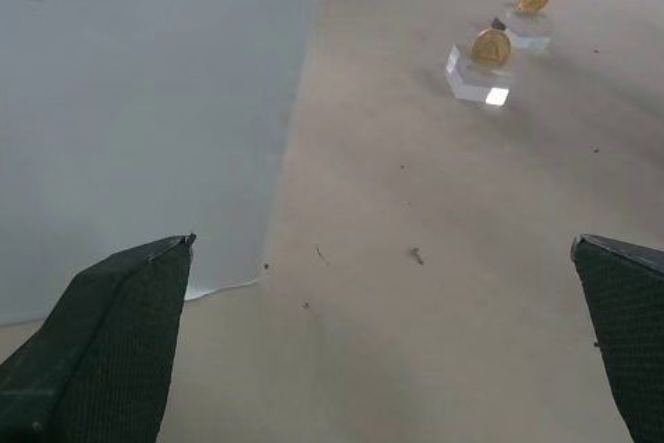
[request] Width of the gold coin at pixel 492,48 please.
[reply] 2.1 centimeters
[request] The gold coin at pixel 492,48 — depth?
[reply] 30.4 centimeters
